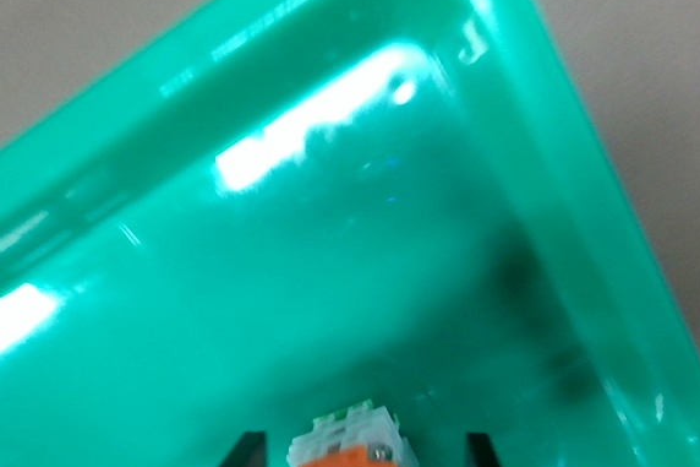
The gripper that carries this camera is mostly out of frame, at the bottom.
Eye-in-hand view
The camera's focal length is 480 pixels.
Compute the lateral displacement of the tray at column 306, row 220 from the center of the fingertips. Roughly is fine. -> Left 2 cm.
